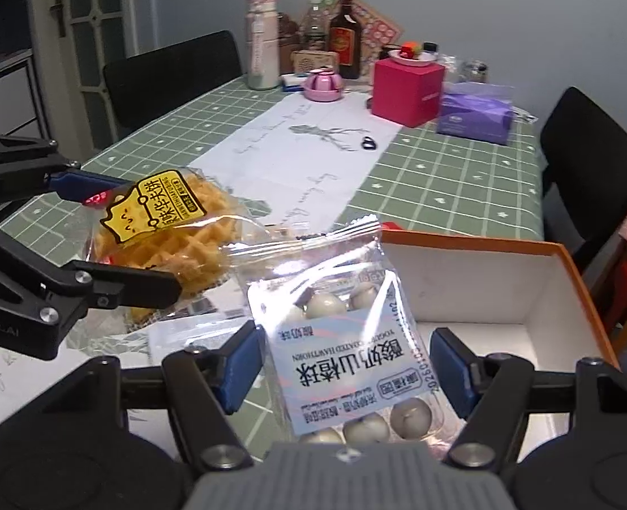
> What depth would a depth sensor at the camera report for the purple tissue pack at pixel (475, 115)?
A) 748 mm
B) 411 mm
A)
> What's the distance from my viewpoint to the green checked table at pixel (447, 185)?
A) 644 mm
B) 289 mm
C) 961 mm
D) 431 mm
A)
> The orange box at pixel (567, 267) vs the pink box at pixel (407, 92), which is nearer the lens?
A) the orange box
B) the pink box
A)
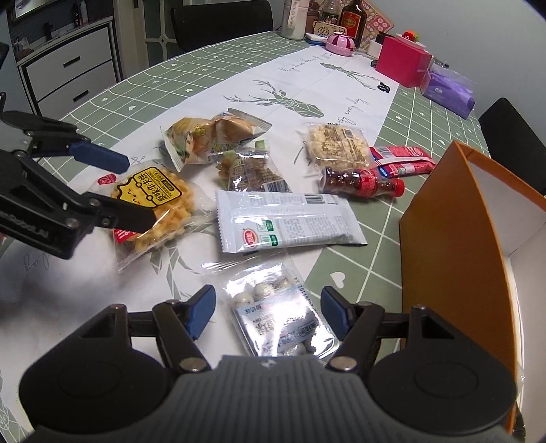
> What depth would a depth sensor at the camera report for the rice cake at pixel (336, 143)?
A) 287 mm
B) 76 mm
C) 148 mm
D) 39 mm
A)
> What's the distance from my viewpoint to the red pack at pixel (401, 160)?
A) 305 mm
B) 64 mm
C) 29 mm
D) 140 mm
A)
> The small cola bottle at pixel (362, 181) vs the orange box at pixel (444, 239), which is nearer the lens?
A) the orange box
B) the small cola bottle
A)
